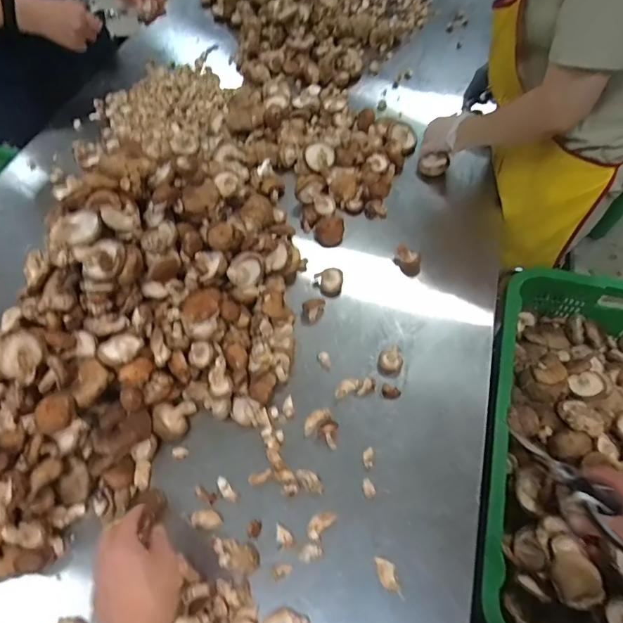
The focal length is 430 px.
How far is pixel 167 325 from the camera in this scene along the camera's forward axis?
68.2 cm

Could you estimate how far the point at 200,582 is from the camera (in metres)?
0.547

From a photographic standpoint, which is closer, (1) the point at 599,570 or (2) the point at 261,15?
(1) the point at 599,570

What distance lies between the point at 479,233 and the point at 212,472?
2.152 feet

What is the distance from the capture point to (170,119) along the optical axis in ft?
3.437

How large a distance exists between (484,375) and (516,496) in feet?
0.696

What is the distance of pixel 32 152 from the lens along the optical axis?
104.9 centimetres

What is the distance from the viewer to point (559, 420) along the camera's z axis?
747 mm

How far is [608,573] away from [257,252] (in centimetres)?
71.2

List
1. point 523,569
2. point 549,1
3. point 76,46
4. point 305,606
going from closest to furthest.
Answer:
point 305,606 → point 549,1 → point 523,569 → point 76,46

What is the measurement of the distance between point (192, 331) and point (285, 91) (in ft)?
2.246

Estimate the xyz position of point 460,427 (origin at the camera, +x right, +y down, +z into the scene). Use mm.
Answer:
(222, 174, 640)

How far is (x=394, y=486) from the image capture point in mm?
601

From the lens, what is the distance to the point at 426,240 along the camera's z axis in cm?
86.9

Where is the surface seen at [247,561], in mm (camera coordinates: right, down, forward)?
(-81, 316, 544)

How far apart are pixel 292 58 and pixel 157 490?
1.073 meters

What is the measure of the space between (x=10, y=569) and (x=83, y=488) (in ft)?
0.411

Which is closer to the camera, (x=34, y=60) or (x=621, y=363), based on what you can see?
(x=621, y=363)

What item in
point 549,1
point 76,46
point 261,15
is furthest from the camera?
point 261,15

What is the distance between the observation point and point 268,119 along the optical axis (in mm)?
950

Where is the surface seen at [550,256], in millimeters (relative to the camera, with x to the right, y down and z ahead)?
(468, -108, 839)

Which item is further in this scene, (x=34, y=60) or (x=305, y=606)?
(x=34, y=60)

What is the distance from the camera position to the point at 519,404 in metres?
0.771
